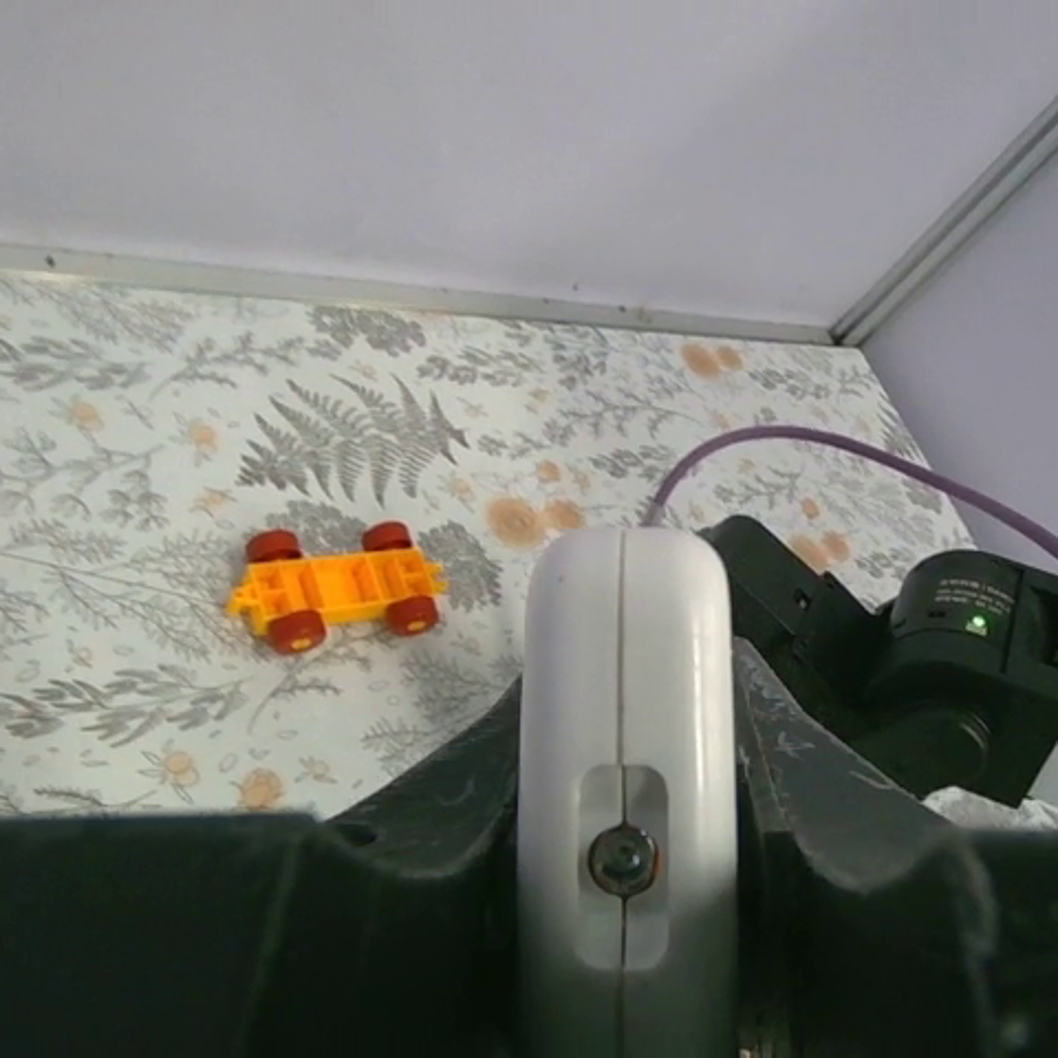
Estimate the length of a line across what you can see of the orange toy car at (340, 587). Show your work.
Real size ≈ 11.3 cm
Edges: (231, 595), (444, 581)
Size in pixels = √((444 - 231)² + (595 - 581)²) = 213 px
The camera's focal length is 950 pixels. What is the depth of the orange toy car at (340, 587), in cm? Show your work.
Distance = focal length · real size / size in pixels = 950 · 11.3 / 213 = 50.4 cm
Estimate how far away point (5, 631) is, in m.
0.424
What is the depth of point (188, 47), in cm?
48.6
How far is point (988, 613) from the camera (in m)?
0.325
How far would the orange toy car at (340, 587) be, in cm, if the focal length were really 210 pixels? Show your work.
Distance = focal length · real size / size in pixels = 210 · 11.3 / 213 = 11.1 cm
